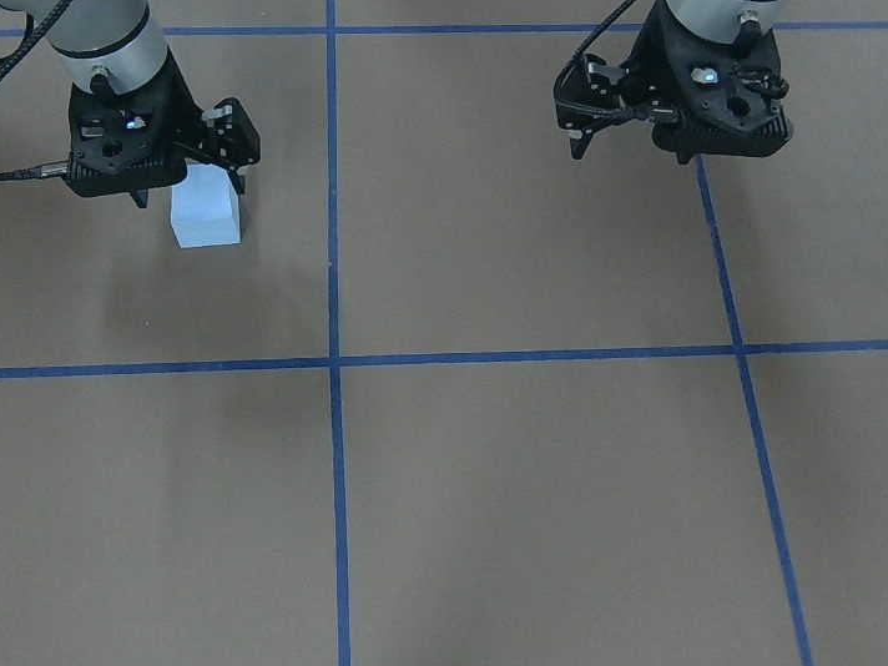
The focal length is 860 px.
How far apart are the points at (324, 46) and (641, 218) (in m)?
0.40
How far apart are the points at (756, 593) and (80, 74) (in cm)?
70.3
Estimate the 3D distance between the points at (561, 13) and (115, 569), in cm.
76.6
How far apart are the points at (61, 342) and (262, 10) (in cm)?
44.3
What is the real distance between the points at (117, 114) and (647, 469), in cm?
56.4
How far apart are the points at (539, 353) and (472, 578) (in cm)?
22.0
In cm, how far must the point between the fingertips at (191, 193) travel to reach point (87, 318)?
17.2
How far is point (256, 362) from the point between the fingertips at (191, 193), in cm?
17.3
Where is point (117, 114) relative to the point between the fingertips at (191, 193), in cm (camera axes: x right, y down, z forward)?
-1.2, -4.5, -17.4
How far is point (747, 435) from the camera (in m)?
0.82
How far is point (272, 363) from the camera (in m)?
0.83
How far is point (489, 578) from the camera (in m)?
0.76
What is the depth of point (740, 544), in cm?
78.0
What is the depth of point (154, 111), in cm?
65.0
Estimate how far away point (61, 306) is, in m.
0.84
